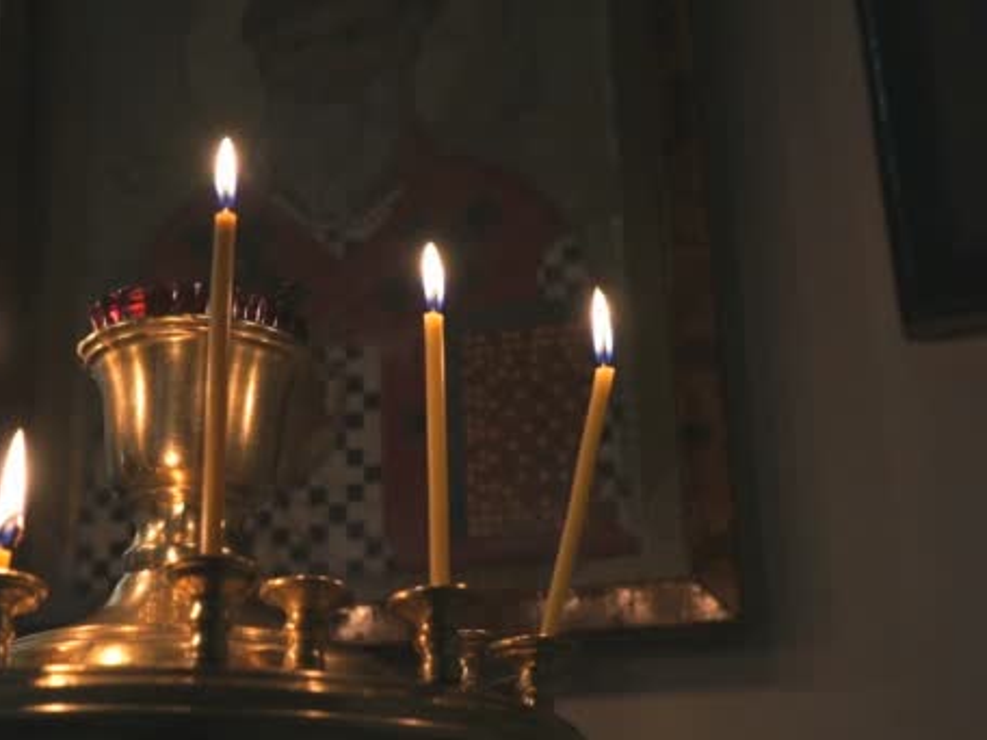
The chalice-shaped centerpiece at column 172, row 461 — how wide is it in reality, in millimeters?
Just about 77 millimeters.
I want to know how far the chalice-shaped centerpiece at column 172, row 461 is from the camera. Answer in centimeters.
Looks like 101.0 centimeters.
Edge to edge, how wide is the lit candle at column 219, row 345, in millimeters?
roughly 8 millimeters
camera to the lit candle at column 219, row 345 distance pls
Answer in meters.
Approximately 0.881 meters.
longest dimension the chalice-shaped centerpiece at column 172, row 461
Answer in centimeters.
Probably 15.9 centimeters.
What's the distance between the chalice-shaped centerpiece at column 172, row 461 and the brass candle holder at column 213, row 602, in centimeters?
About 17.4 centimeters apart.
